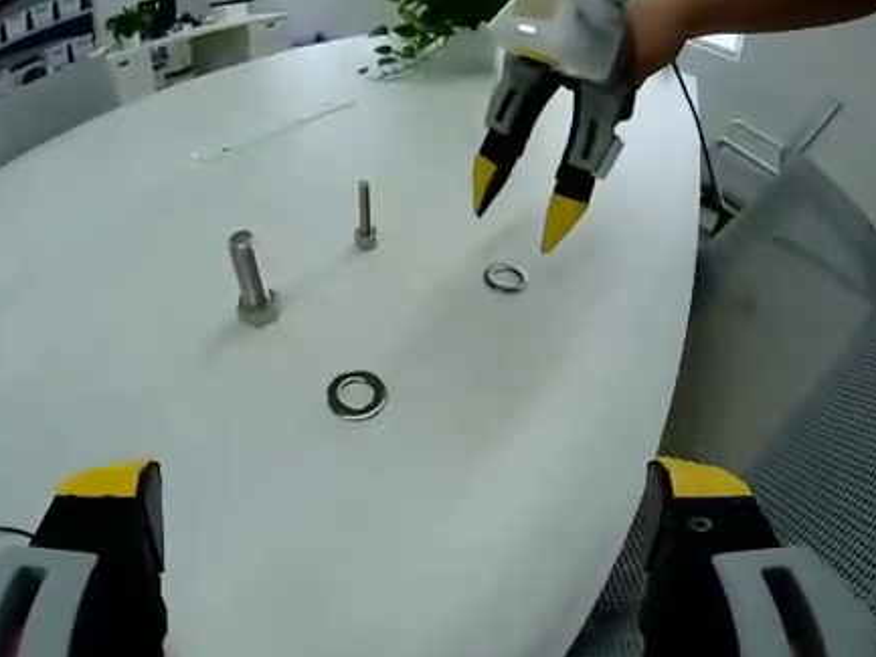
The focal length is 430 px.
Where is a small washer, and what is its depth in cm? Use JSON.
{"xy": [342, 383], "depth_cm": 25.8}
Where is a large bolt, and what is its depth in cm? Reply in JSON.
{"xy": [257, 304], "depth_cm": 28.9}
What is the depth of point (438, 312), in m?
0.307
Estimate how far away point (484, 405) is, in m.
0.245
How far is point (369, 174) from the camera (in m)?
0.478
